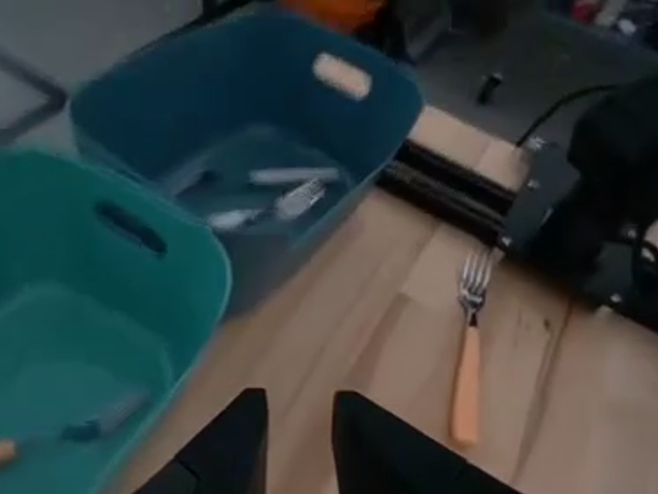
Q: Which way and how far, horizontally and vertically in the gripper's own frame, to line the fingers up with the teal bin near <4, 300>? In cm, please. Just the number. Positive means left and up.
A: 19.5, -7.0
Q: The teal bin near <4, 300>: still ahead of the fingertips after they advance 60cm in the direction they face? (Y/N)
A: N
